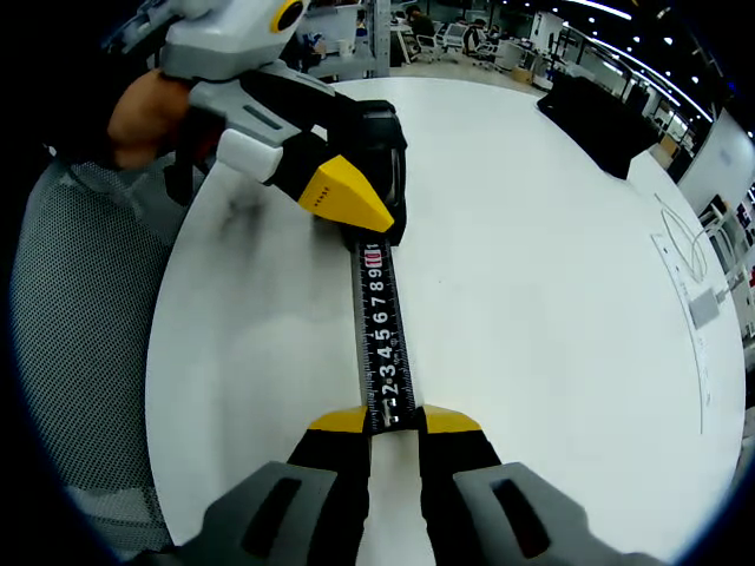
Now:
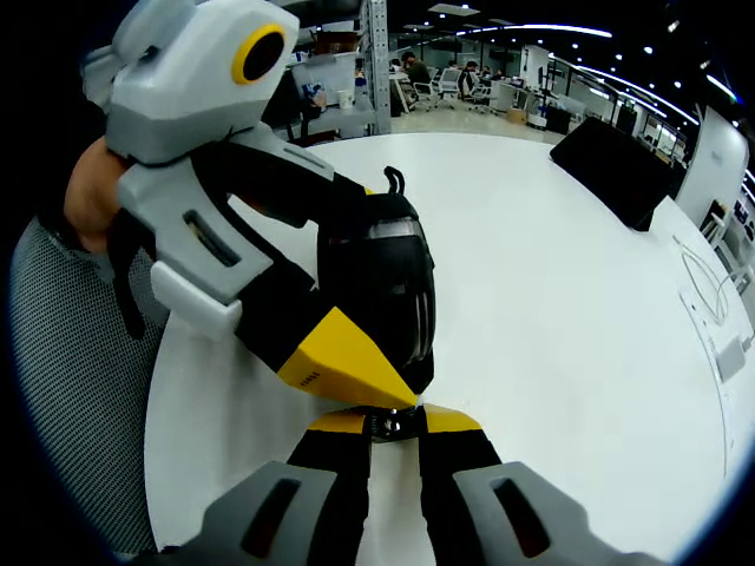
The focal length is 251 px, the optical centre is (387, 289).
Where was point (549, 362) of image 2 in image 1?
[508, 242]
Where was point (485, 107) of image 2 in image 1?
[490, 64]
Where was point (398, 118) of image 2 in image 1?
[398, 68]
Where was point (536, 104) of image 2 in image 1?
[543, 67]
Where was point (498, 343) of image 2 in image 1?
[463, 222]
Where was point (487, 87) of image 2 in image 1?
[494, 45]
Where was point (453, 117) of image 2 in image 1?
[456, 71]
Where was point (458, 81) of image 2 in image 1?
[463, 37]
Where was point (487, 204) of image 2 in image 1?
[467, 132]
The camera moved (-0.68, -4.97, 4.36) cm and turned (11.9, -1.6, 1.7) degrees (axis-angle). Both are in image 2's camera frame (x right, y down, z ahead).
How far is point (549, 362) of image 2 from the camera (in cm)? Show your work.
In image 1: (508, 242)
Lens distortion: too large to triangulate
Depth by eye ≈ 13.3 cm
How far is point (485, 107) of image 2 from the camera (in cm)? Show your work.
In image 1: (490, 64)
Lens distortion: too large to triangulate
Depth by eye ≈ 357.9 cm
